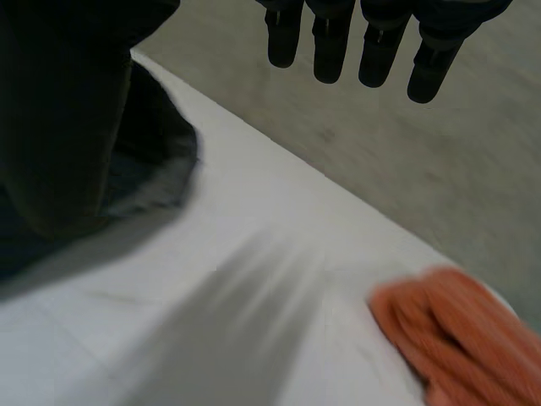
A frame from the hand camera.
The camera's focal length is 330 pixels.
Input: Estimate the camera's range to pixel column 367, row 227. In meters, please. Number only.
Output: 0.54
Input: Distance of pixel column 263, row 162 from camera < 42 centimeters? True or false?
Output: false
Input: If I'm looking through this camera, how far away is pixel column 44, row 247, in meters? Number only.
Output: 0.23
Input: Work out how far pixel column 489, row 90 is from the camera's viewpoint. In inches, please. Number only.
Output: 21
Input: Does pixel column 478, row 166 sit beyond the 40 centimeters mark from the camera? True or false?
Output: true
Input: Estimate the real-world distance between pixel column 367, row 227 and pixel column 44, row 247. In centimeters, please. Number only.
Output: 44
